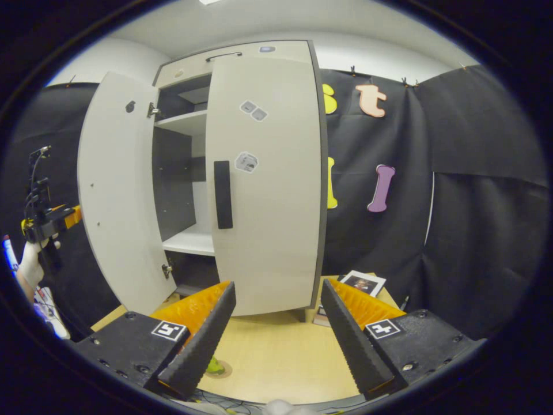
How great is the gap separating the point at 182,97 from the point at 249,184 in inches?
22.77

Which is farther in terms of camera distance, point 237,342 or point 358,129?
point 358,129

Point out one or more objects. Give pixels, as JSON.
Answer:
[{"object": "wooden table", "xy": [278, 357]}, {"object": "round coaster", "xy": [227, 370]}]

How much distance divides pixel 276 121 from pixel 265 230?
0.275m

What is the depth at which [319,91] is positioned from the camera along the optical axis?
360 mm

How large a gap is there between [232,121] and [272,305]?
1.742ft

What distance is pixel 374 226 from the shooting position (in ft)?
3.071

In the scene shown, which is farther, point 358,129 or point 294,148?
point 358,129

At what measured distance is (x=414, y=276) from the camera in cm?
91.0

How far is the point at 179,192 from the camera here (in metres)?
0.626

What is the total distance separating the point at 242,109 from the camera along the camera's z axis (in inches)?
13.29

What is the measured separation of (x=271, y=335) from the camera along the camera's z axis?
1.491ft

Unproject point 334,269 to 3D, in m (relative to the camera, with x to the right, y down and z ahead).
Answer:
(0.354, 0.421, 1.014)

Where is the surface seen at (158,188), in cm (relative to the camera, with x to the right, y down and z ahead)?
(-37.7, -7.3, 49.9)

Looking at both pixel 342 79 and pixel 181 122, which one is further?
pixel 342 79

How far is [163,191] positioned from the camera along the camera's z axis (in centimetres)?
52.8

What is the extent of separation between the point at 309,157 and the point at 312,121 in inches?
3.93

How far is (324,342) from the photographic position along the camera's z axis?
40.3 cm
